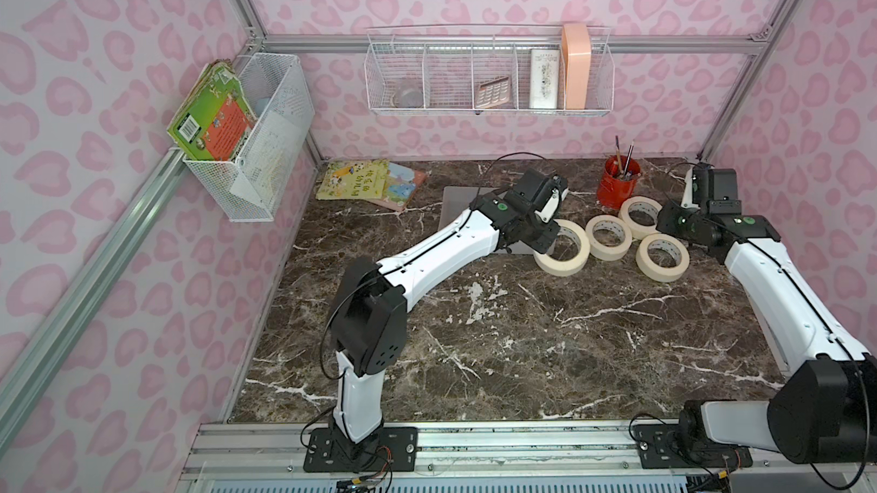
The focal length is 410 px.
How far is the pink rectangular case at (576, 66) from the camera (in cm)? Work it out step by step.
Opposite edges: (576, 24), (576, 109)
Actual size ≈ 18.1 cm
Size in pixels = 109 − 24 = 85 px
Depth = focal length × actual size / size in pixels = 410 × 18.1 / 85 = 87.3 cm
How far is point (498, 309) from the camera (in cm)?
92.6
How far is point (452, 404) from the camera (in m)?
0.801
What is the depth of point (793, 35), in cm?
91.9
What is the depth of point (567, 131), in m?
1.211
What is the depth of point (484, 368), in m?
0.849
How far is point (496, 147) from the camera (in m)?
1.254
